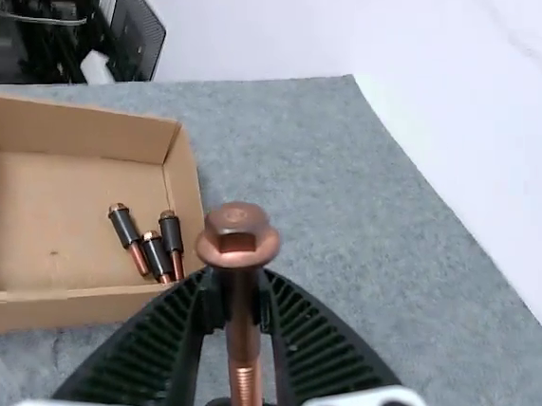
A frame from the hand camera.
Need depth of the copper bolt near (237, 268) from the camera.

Looks like 11.6 cm.

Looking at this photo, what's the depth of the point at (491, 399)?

I'd say 47.2 cm.

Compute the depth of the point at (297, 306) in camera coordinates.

Close to 10.9 cm.

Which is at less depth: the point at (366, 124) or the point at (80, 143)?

The nearer one is the point at (80, 143).

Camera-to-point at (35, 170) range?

Estimated at 45.0 cm.

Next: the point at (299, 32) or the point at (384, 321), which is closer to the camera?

The point at (384, 321), by the look of it.

